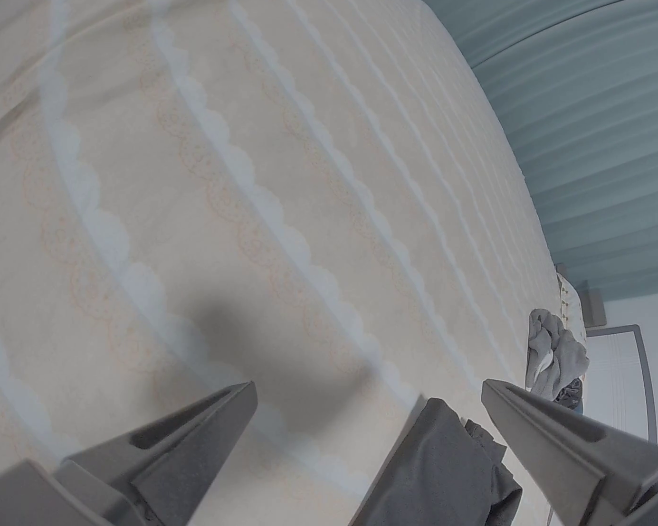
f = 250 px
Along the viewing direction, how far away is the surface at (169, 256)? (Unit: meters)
0.11 meters.
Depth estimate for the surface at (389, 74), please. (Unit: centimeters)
26 centimeters.
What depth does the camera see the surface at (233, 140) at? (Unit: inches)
5 inches.
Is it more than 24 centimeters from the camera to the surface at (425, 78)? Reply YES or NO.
YES.
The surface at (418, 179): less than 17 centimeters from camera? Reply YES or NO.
NO.
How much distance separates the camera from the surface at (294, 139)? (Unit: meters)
0.16 meters.
